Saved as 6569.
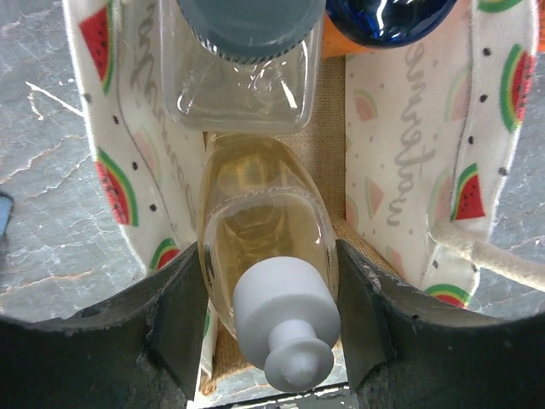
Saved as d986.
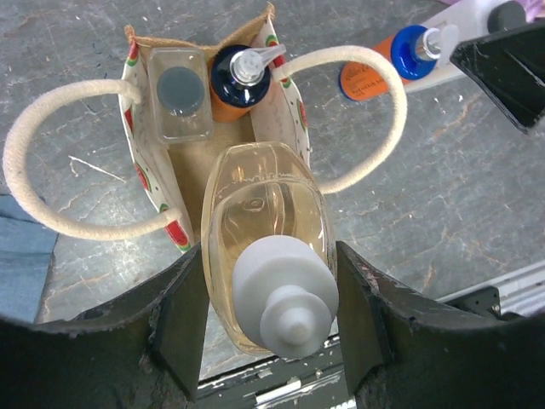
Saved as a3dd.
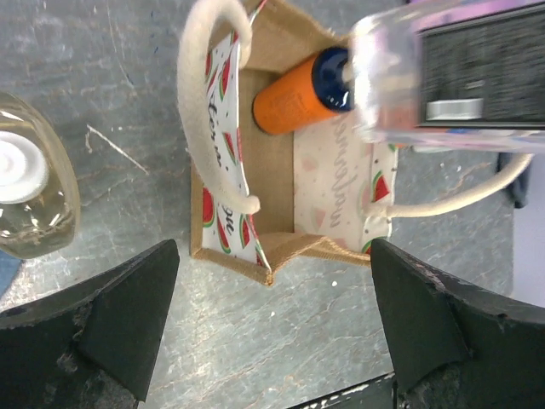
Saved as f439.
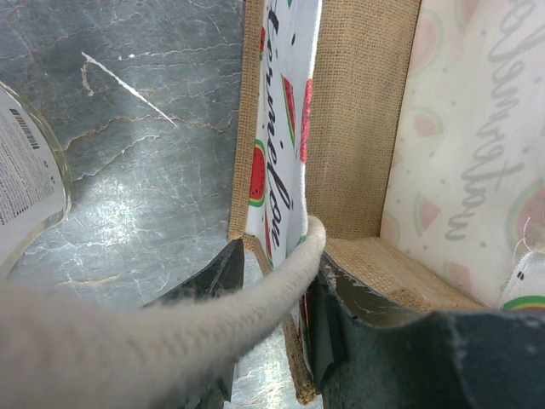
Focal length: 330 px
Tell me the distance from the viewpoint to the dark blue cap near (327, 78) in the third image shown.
27.1cm
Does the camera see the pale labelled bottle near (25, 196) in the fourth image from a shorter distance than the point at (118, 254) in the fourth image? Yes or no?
yes
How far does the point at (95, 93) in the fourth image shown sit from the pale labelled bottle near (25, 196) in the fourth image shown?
9.2cm
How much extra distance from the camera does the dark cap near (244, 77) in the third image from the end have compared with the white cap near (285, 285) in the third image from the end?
17.5cm
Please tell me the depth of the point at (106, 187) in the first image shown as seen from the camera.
10.8cm
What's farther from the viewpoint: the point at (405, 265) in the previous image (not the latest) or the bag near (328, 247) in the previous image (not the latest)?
the bag near (328, 247) in the previous image (not the latest)
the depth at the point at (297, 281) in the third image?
42.2cm
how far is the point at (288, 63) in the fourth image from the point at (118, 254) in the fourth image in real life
18.6cm
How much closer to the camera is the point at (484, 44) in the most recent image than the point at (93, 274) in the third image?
12.1cm
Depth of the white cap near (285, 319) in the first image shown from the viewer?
9.4cm
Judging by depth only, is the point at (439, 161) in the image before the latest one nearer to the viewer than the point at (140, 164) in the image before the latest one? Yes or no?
no
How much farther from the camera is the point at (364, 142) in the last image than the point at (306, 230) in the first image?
14.0cm
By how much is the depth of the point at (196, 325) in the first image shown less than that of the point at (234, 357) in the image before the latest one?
26.8cm
